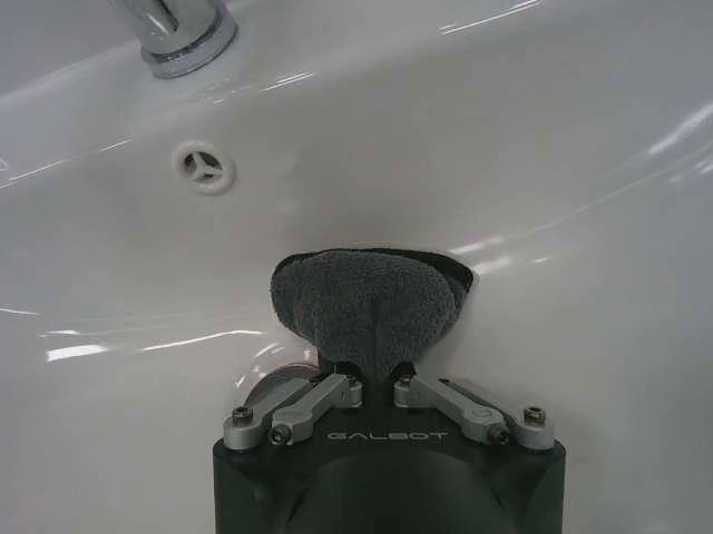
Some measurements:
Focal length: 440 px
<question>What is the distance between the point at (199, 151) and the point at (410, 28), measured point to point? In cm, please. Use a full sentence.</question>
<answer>The point at (199, 151) and the point at (410, 28) are 10.5 cm apart.</answer>
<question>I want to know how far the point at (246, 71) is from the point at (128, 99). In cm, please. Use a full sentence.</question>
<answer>The distance from the point at (246, 71) to the point at (128, 99) is 6.2 cm.</answer>
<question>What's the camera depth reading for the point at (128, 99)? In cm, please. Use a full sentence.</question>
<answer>The z-distance from the camera to the point at (128, 99) is 20.1 cm.</answer>
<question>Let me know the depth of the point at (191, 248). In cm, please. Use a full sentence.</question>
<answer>The estimated depth of the point at (191, 248) from the camera is 24.1 cm.</answer>
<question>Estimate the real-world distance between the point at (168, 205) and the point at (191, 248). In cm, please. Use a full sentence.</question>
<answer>The point at (168, 205) and the point at (191, 248) sit about 2.9 cm from each other.</answer>
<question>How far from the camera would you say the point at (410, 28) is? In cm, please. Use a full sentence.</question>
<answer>From the look of it, the point at (410, 28) is 17.3 cm from the camera.</answer>
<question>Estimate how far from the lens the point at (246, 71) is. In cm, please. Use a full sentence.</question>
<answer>From where the picture was taken, the point at (246, 71) is about 18.4 cm away.</answer>
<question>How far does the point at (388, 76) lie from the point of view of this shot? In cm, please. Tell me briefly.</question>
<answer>The depth at the point at (388, 76) is 17.8 cm.</answer>
